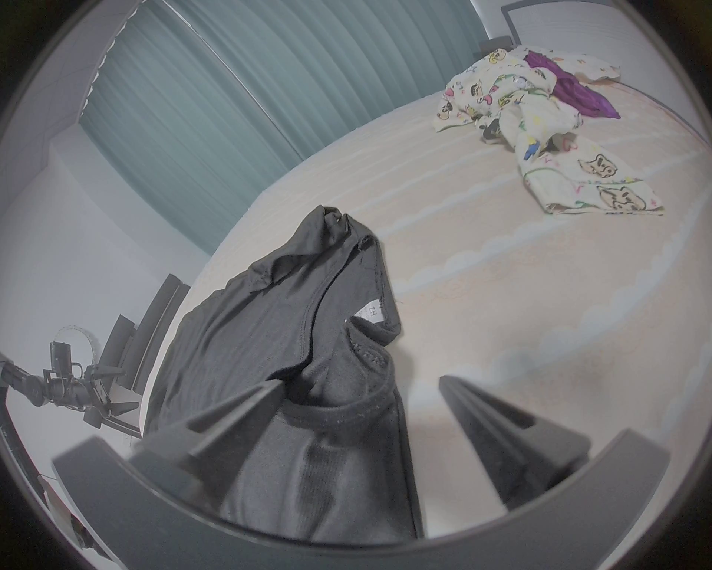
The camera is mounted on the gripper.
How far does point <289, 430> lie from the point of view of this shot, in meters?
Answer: About 0.113 m.
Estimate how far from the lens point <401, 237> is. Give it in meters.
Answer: About 0.175 m.
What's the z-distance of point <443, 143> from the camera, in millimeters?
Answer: About 255 mm.
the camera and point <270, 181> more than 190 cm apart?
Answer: No.
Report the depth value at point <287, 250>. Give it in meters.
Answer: About 0.207 m.
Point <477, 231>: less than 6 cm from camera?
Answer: No.
